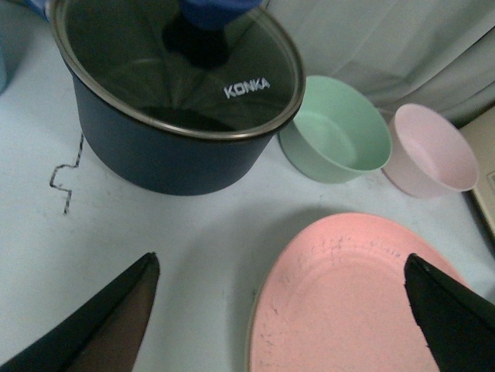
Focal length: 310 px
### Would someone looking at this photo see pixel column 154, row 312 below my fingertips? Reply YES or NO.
YES

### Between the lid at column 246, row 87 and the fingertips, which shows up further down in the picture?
the fingertips

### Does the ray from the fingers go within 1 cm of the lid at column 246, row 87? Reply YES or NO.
NO

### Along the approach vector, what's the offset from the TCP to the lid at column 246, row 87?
12.9 cm

